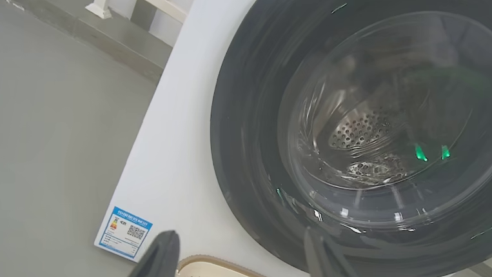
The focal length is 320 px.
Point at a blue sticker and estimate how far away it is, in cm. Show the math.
Position in the image: (129, 228)
Edges: (107, 225), (143, 241)
Apparent span = √((143 − 107)² + (241 − 225)²) = 39 px
True span ≈ 6.5 cm
Distance = focal length × true span / apparent span = 320 × 6.5 / 39 = 53.3 cm
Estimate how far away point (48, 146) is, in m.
0.687
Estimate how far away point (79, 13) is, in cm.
98.8
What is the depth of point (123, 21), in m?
1.016
